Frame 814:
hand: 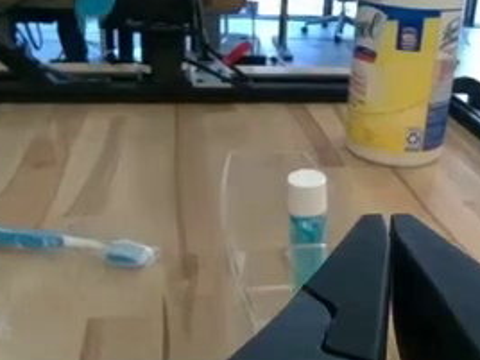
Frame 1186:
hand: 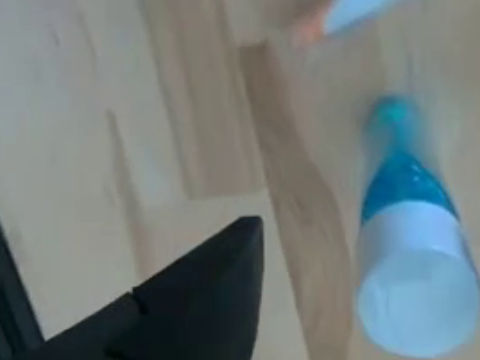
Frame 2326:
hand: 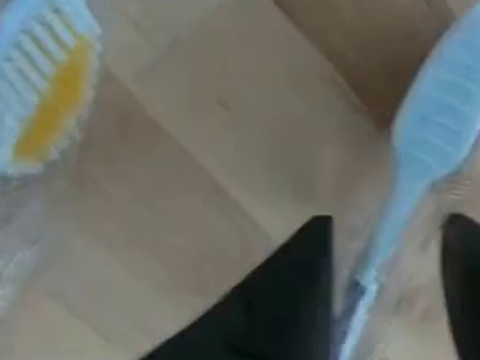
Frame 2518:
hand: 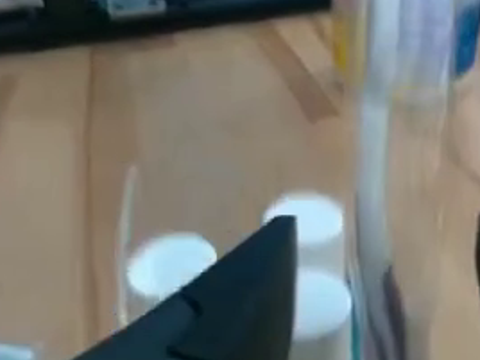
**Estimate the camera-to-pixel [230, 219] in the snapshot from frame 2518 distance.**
~0.314 meters

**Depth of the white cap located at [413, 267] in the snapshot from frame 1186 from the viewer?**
~0.092 meters

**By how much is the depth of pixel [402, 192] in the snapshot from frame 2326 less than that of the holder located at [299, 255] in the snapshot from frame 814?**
0.243 meters

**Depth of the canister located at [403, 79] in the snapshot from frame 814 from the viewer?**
~0.530 meters

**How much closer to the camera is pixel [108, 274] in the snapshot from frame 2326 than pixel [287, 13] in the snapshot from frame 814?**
4.195 meters

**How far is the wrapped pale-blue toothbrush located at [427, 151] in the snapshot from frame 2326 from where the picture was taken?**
~0.106 meters

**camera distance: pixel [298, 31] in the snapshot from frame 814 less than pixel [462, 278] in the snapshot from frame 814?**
no

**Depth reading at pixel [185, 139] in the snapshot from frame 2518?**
~0.385 meters

